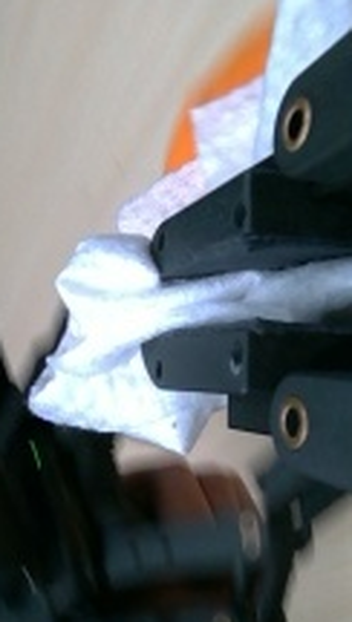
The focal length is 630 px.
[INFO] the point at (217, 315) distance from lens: 9.6cm
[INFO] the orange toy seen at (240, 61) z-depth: 31.0cm
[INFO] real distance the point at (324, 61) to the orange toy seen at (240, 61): 26.1cm
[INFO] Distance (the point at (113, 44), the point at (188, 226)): 33.6cm
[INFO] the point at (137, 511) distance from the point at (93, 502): 1.6cm
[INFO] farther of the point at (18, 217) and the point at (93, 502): the point at (18, 217)
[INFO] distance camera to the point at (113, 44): 39.1cm
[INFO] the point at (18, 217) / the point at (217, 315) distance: 46.2cm
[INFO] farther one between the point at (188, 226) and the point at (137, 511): the point at (137, 511)
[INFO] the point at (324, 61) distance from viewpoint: 6.6cm
